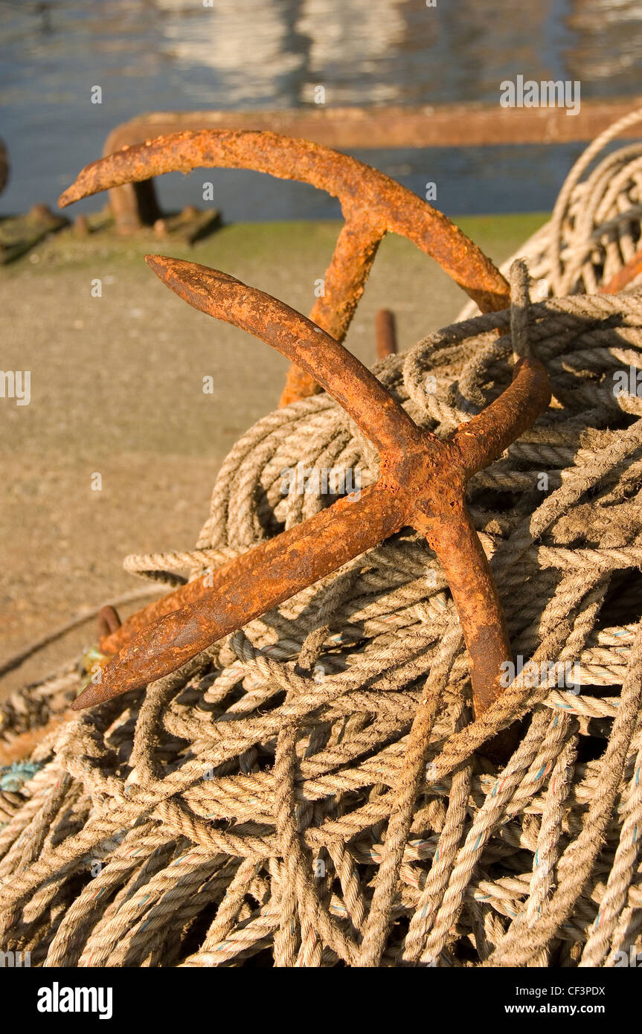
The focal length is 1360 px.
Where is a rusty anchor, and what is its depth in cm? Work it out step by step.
Position in the image: (342, 524)
Opposite edges: (77, 707), (533, 359)
Apparent span = sqrt((533 - 77)**2 + (707 - 359)**2) = 574 px
Actual span ~ 45.0 cm
Depth = focal length * actual span / apparent span = 1360 * 45.0 / 574 = 106.6 cm
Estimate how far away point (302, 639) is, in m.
1.156
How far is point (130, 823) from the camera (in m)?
1.147
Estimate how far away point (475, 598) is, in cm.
108.7
